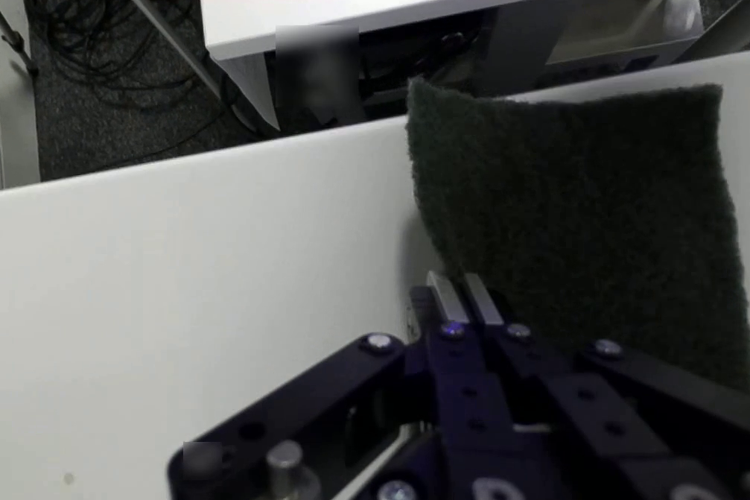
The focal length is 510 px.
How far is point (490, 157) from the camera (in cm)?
17.7
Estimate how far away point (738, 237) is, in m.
0.178
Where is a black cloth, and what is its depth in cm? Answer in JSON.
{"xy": [584, 209], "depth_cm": 17.5}
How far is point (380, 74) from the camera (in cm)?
76.2
